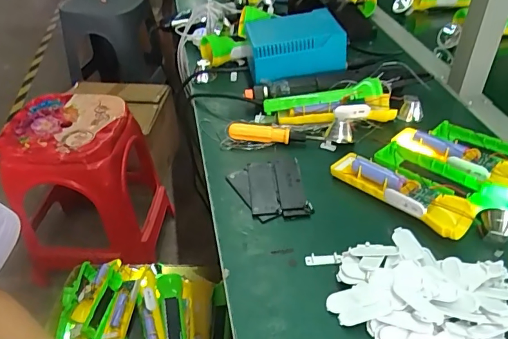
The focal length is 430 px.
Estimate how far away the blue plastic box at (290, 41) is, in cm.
66.1
